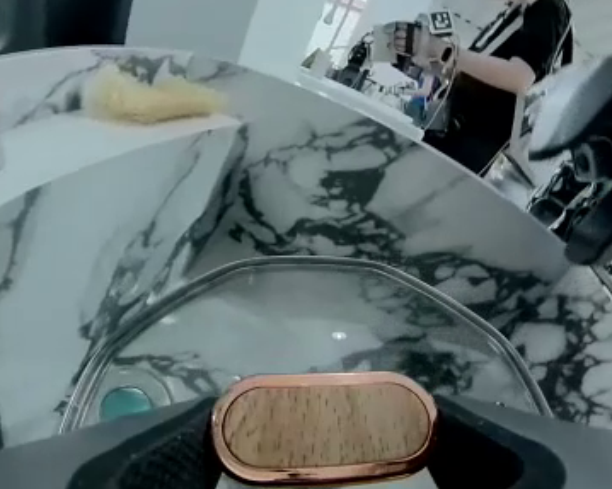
1. Work out whether the spot at pixel (548,307) or the spot at pixel (179,152) is the more distant one.
A. the spot at pixel (179,152)
B. the spot at pixel (548,307)
B
2. Work out whether the spot at pixel (306,442) or the spot at pixel (162,57) is the more distant one.
A. the spot at pixel (306,442)
B. the spot at pixel (162,57)
B
3. Work out whether the spot at pixel (137,324) or the spot at pixel (379,312) is the more distant one.
A. the spot at pixel (379,312)
B. the spot at pixel (137,324)
A
